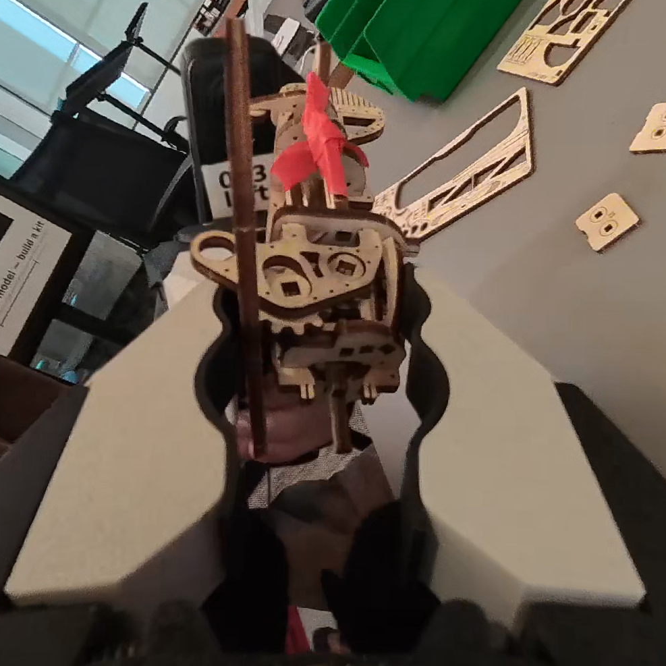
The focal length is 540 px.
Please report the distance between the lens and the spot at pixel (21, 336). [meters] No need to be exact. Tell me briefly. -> The camera is separated from the spot at pixel (21, 336) by 0.64 meters.
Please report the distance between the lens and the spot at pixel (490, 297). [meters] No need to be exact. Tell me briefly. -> The camera is separated from the spot at pixel (490, 297) by 0.34 meters.
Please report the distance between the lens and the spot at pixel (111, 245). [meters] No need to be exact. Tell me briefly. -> The camera is separated from the spot at pixel (111, 245) by 4.40 meters.
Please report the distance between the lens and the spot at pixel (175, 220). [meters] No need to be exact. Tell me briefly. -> The camera is separated from the spot at pixel (175, 220) by 1.23 meters.
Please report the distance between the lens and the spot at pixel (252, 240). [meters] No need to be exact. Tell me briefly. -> The camera is separated from the spot at pixel (252, 240) by 0.11 meters.
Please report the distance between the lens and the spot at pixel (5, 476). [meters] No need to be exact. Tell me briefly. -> The camera is separated from the spot at pixel (5, 476) by 0.08 meters.
